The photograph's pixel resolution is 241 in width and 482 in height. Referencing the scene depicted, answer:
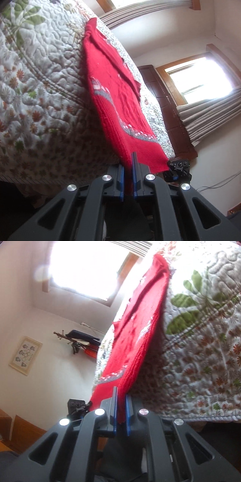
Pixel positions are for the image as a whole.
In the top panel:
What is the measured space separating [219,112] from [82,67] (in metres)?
1.697

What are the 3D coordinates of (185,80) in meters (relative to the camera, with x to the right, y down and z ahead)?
(1.217, -0.781, 1.795)

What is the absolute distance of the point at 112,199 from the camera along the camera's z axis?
63 mm

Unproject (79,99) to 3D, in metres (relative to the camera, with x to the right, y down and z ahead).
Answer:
(-0.071, -0.036, 0.187)

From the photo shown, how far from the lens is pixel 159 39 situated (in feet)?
6.281

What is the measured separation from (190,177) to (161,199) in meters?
0.433

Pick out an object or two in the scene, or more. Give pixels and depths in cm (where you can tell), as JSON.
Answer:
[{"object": "floral quilted bed", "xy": [25, 83]}, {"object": "dark wooden headboard", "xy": [166, 104], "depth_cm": 159.5}, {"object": "small red knitted sweater", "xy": [116, 96]}]

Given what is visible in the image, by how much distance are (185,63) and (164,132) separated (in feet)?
5.710

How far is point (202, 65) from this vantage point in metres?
1.680

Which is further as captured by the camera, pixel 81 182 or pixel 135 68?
pixel 135 68

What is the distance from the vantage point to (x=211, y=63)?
5.141ft

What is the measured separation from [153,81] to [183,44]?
1.408 m

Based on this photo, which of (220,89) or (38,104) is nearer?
(38,104)

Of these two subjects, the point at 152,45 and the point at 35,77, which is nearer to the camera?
the point at 35,77

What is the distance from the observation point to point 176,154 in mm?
1257

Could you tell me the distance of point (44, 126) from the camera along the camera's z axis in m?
0.129

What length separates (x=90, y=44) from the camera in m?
0.258

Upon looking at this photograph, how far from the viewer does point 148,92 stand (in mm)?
1040
